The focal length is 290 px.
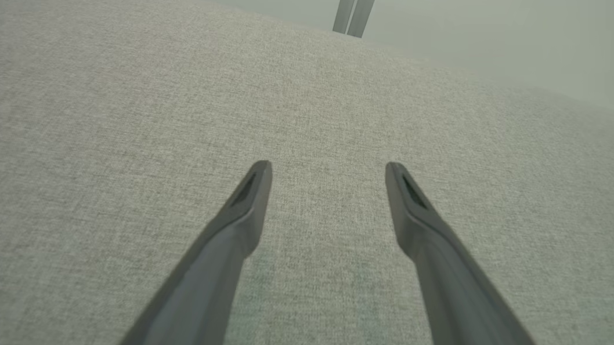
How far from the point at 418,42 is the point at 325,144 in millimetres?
641

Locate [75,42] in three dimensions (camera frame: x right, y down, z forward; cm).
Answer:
(-18.3, -10.3, 21.8)

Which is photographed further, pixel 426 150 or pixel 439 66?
pixel 439 66

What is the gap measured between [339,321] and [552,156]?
10.07 inches

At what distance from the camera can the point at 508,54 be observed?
697mm

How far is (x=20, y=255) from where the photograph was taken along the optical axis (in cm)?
12.0

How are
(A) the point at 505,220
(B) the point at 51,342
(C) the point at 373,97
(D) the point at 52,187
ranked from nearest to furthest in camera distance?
(B) the point at 51,342 < (D) the point at 52,187 < (A) the point at 505,220 < (C) the point at 373,97

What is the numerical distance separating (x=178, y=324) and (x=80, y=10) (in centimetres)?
32.6

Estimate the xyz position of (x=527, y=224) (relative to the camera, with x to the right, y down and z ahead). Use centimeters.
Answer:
(14.9, 3.6, 18.3)

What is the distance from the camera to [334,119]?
0.695ft

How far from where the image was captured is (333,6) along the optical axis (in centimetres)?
62.4

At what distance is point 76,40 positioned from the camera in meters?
0.219

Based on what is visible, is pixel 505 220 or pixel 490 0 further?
pixel 490 0

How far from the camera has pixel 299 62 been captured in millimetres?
259

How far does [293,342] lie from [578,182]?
26.9 cm

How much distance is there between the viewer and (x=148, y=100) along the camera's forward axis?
188 mm

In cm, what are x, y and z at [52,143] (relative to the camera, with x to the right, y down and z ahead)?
(-13.9, -1.6, 15.5)

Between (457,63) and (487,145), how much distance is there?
2.021ft

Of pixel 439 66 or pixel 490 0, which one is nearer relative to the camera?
pixel 439 66

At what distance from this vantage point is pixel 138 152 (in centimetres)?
16.1

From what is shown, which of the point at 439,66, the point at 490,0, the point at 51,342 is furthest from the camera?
the point at 490,0

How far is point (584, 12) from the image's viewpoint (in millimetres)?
609

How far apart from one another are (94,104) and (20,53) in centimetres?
8.9
